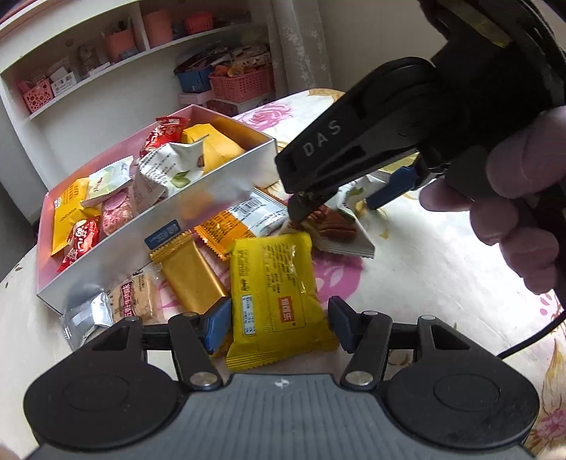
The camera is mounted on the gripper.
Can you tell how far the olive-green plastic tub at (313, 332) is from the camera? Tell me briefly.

I'd need a view that shows the olive-green plastic tub, and this one doesn't.

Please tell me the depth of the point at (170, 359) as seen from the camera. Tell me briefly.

I'd estimate 153 mm.

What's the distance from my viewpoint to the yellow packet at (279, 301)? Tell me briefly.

Maybe 143 mm.

